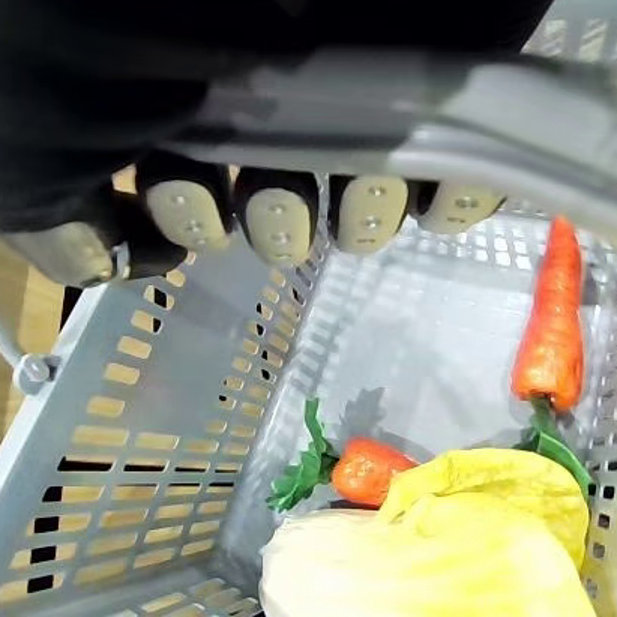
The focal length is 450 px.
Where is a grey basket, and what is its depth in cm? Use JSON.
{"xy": [134, 490], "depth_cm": 24.3}
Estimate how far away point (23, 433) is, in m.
0.18
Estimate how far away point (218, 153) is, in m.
0.07
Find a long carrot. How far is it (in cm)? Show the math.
Pixel: (550, 325)
Edges: (542, 398), (581, 250)
Size in pixels = √((581 - 542)² + (398 - 250)²) = 153 px
True size ≈ 10.5 cm
Distance from the camera = focal length · true size / size in pixels = 450 · 10.5 / 153 = 30.9 cm
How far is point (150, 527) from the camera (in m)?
0.26
